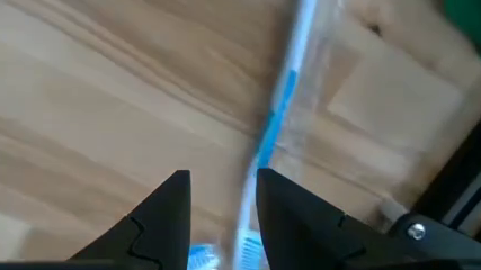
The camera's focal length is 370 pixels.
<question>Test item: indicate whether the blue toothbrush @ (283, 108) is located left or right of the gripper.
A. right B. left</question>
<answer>A</answer>
